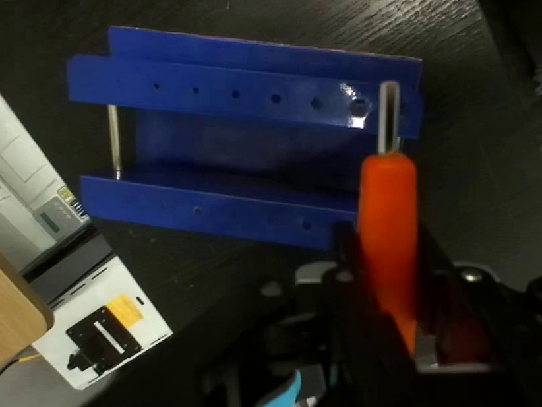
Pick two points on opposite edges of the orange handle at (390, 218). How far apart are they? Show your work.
True size ≈ 1.9 cm
Edges: (357, 219), (418, 218)
Size in pixels = √((418 - 357)² + (219 - 218)²) = 61 px
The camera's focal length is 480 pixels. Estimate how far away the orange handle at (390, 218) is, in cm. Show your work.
Distance from the camera = focal length · true size / size in pixels = 480 · 1.9 / 61 = 15.0 cm
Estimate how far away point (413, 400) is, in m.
0.08
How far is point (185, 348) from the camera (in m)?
0.10
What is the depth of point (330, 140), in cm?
35.7
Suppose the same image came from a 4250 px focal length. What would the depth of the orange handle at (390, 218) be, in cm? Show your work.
Distance from the camera = focal length · true size / size in pixels = 4250 · 1.9 / 61 = 132.4 cm
